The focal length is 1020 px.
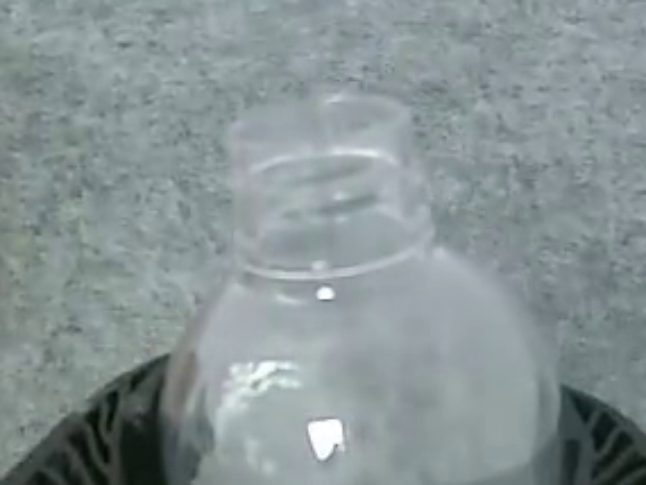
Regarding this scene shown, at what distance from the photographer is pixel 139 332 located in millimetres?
263

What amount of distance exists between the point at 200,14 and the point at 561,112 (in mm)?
117

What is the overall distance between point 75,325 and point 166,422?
5.86 inches

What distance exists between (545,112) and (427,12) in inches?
2.05

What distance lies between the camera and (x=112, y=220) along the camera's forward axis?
0.281m

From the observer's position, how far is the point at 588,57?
311 mm

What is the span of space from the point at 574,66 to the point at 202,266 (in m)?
0.130

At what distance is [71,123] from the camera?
0.301 metres

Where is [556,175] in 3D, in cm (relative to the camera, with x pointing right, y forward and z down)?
(6.5, 28.4, -1.9)

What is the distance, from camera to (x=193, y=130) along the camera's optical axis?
29.7 centimetres

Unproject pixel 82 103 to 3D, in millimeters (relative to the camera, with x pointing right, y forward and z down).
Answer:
(-71, 306, -41)

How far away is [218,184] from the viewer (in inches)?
11.29

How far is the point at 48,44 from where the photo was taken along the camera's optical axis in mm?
323

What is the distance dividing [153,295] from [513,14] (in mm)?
146

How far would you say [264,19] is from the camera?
321mm

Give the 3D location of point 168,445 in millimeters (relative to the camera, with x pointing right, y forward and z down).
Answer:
(-18, 123, 24)

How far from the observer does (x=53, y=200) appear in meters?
0.286
